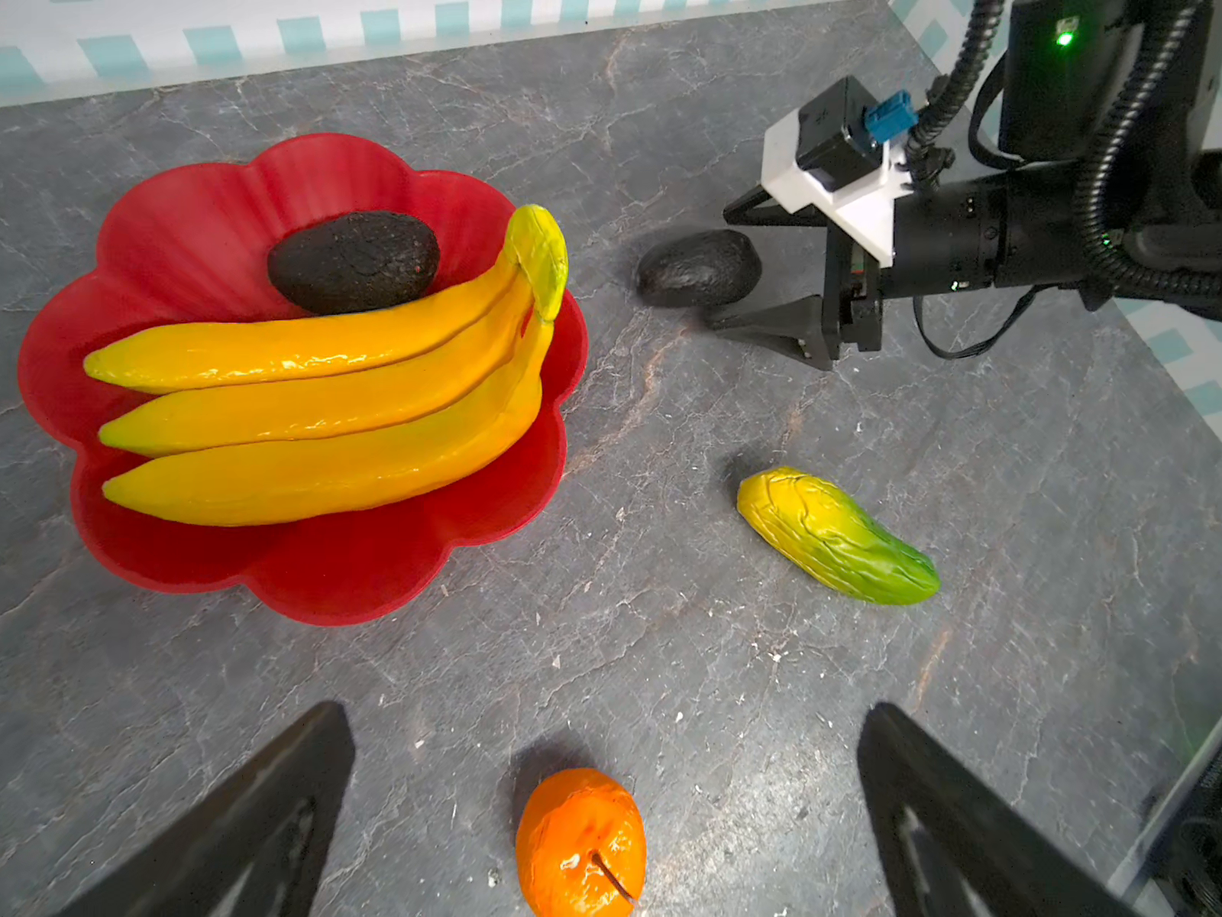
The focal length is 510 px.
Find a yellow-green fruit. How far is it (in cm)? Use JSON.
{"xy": [839, 536], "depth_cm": 30.1}
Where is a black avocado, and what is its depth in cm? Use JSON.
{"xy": [350, 261], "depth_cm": 27.6}
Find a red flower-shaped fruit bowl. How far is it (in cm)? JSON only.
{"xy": [335, 578], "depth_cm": 23.5}
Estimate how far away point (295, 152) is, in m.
0.291
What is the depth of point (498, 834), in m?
0.253
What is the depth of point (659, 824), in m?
0.272
